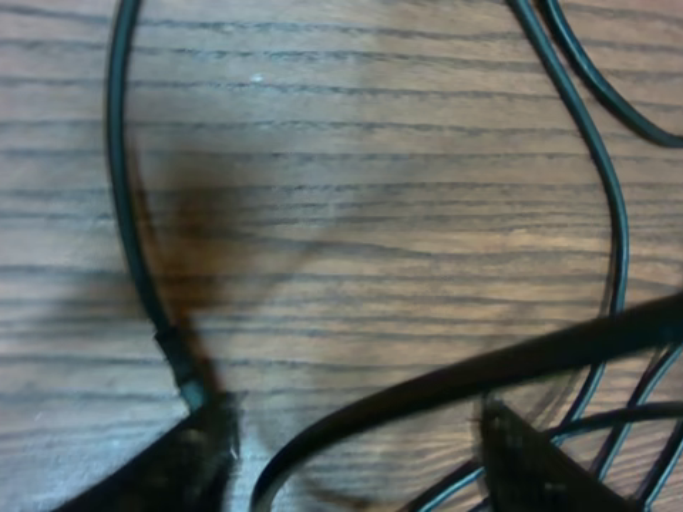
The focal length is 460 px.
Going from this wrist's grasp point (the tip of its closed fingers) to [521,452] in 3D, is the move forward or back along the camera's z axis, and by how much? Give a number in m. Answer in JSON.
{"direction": "back", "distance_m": 0.025}

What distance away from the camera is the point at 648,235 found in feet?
0.54

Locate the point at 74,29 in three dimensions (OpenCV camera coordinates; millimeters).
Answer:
(-59, -51, 105)

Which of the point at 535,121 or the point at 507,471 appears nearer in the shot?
the point at 507,471

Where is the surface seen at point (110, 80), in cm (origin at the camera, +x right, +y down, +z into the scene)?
(-5.3, -4.0, 10.8)

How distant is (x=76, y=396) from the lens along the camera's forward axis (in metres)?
0.12

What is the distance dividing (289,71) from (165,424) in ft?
0.33

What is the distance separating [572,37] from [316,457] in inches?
5.88

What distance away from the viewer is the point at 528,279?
0.15 meters

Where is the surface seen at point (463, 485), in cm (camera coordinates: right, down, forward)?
(4.2, 8.0, 15.8)

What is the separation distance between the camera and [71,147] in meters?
0.11

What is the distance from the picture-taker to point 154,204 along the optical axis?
0.381ft

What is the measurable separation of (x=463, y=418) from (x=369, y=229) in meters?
0.07

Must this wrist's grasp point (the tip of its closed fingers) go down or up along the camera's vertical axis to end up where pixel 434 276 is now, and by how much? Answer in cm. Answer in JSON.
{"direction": "up", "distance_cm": 2.8}

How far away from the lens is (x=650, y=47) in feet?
0.49

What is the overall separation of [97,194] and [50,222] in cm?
1.2

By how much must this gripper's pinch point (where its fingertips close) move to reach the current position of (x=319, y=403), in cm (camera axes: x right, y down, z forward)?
(-1.0, 1.0, 4.2)

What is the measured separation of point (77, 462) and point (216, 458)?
6.2 cm

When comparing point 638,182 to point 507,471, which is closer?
point 507,471

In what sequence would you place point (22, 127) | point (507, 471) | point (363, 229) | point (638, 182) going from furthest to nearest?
point (638, 182), point (363, 229), point (22, 127), point (507, 471)

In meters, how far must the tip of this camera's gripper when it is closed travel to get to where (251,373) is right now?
0.05

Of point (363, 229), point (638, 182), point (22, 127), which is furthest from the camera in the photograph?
point (638, 182)

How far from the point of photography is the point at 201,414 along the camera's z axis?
0.08m

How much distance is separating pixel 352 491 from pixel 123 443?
2.75 inches

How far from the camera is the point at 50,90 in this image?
106 mm

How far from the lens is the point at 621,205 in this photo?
0.15 metres
